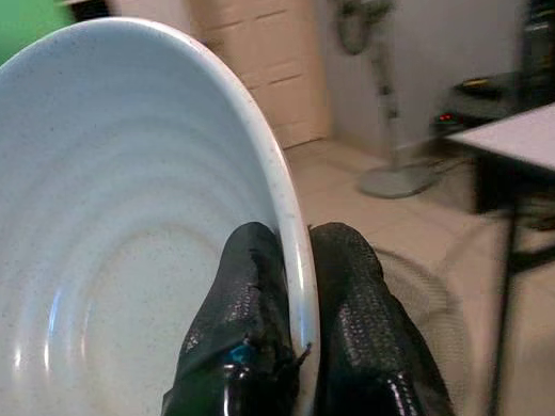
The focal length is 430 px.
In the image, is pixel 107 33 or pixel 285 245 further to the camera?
pixel 107 33

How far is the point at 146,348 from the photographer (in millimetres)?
128

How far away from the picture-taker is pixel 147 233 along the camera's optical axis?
0.439ft

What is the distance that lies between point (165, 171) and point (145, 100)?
0.84 inches

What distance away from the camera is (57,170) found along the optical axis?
139mm

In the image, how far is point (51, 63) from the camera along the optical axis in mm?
118

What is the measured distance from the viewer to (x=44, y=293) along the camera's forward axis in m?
0.14

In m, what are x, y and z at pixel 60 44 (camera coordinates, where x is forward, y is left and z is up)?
(0.113, 0.059, 0.045)

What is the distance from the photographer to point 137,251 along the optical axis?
135 millimetres

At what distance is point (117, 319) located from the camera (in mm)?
135

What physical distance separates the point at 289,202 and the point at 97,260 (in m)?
0.09

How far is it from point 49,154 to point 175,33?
0.243 ft

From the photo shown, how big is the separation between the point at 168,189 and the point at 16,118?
0.179 feet

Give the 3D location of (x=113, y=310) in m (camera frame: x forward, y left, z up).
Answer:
(0.136, 0.053, -0.033)

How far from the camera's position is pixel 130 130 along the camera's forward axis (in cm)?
12.7

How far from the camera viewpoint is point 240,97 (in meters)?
0.08

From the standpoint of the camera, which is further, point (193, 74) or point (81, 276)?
point (81, 276)

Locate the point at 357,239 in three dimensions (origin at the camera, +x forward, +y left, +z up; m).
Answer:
(0.081, -0.015, -0.006)

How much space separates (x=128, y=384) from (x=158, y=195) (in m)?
0.06

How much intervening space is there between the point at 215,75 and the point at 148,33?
0.085ft

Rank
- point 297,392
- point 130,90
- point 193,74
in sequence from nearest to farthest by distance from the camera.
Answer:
1. point 297,392
2. point 193,74
3. point 130,90

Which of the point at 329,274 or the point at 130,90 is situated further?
the point at 130,90

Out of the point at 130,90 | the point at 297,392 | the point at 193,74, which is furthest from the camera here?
the point at 130,90
